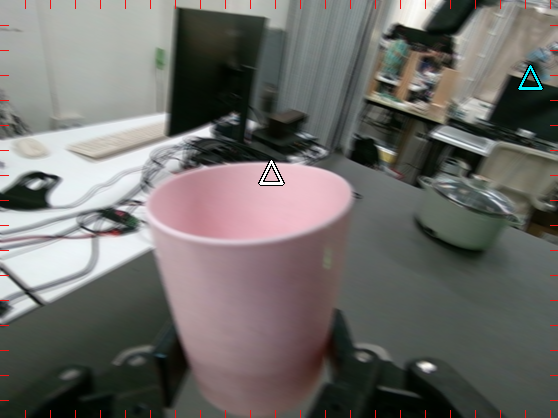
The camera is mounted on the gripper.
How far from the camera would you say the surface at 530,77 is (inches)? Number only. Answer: 102.4
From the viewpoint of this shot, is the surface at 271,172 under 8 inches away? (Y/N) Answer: Y
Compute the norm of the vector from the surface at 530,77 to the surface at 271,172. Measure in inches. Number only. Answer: 129.5
